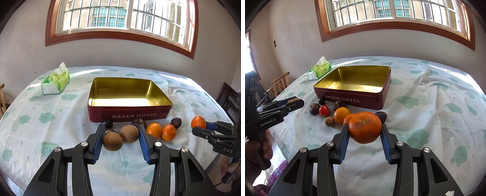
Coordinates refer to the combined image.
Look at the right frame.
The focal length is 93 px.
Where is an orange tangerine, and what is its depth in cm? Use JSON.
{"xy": [365, 127], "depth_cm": 9.9}
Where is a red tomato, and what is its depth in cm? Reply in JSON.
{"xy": [324, 111], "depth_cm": 22.6}
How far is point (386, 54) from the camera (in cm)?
68.9
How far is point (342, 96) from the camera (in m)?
0.245
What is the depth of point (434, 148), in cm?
12.1
